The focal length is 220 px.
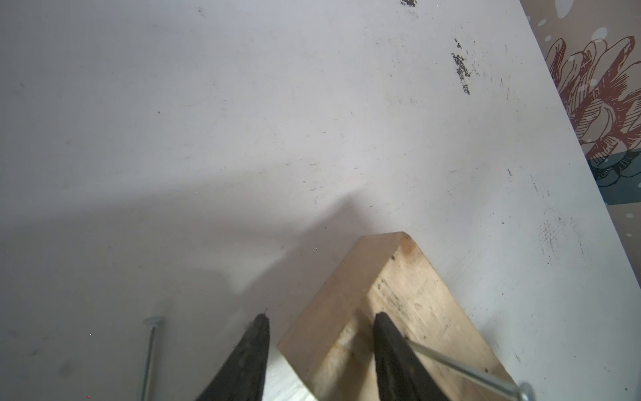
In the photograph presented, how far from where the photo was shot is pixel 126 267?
96mm

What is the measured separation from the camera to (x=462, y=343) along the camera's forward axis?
117 mm

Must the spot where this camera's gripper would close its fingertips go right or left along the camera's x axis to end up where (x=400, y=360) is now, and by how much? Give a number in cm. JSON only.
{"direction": "right", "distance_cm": 2.5}

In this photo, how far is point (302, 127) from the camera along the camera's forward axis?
14.8 cm

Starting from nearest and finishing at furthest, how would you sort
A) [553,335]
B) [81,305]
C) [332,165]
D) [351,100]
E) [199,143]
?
[81,305] < [199,143] < [332,165] < [351,100] < [553,335]

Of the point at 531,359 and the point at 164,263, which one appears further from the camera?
the point at 531,359

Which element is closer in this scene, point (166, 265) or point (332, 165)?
point (166, 265)

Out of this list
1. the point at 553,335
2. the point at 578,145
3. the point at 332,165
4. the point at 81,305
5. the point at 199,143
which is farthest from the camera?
the point at 578,145

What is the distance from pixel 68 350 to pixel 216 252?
2.29 inches

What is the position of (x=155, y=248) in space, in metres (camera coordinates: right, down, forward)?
(-0.074, 0.022, 0.101)

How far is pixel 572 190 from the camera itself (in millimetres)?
332

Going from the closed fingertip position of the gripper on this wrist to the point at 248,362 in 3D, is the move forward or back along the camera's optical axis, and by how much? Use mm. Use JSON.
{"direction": "back", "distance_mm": 26}

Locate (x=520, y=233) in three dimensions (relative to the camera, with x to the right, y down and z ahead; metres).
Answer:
(0.218, 0.038, 0.243)

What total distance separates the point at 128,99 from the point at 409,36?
0.794 ft

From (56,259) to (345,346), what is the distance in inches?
4.63

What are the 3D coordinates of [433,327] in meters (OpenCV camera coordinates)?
(0.057, 0.061, 0.111)

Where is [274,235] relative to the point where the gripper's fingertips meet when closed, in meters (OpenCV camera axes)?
(-0.025, -0.030, 0.031)

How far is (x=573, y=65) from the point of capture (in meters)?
0.413

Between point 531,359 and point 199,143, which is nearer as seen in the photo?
point 199,143

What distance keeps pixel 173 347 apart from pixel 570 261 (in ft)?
1.383

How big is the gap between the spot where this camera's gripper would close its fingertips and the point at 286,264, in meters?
0.038

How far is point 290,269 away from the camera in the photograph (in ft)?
0.414

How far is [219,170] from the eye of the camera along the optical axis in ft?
0.393

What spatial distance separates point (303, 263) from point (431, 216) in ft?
0.387

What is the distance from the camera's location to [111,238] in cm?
9.5

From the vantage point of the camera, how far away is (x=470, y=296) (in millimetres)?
187

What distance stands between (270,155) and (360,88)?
0.315ft
